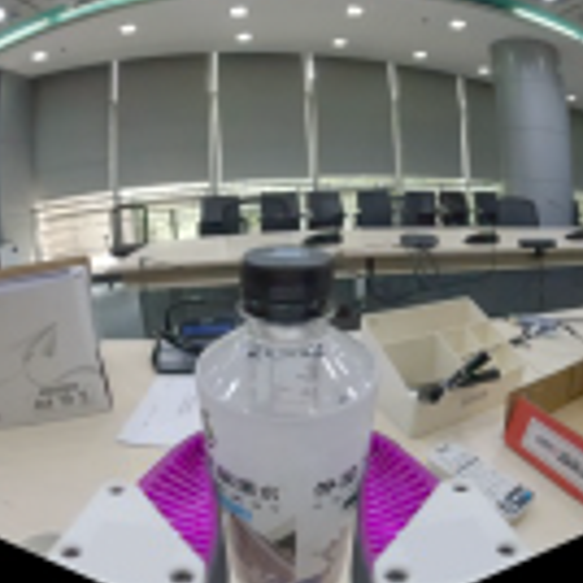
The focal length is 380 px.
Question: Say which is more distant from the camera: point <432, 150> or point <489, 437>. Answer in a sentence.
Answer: Point <432, 150> is more distant.

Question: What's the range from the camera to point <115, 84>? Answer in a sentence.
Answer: Its depth is about 14.0 feet.

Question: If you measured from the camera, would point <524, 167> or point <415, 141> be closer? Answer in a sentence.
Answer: Point <524, 167> is closest.

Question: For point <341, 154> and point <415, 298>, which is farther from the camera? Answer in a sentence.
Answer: My answer is point <341, 154>.

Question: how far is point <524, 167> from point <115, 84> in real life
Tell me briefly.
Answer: Close to 17.8 feet.

